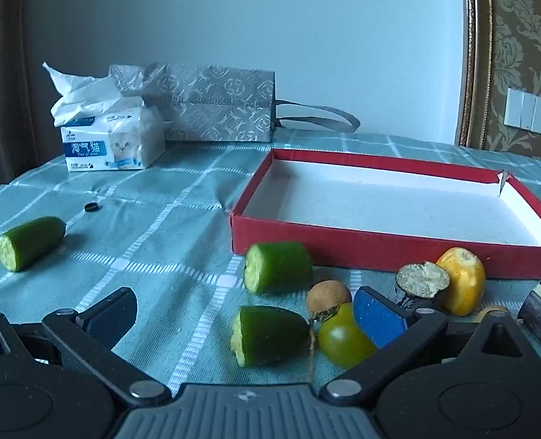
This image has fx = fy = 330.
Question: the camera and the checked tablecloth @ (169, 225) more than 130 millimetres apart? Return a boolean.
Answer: true

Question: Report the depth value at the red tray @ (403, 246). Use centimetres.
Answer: about 22.5 centimetres

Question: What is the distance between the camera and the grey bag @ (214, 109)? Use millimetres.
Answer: about 518 millimetres

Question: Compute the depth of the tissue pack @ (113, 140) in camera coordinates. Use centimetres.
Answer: about 40.4 centimetres

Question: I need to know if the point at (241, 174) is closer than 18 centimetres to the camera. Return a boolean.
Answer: false

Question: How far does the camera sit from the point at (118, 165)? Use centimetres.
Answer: about 42.5 centimetres

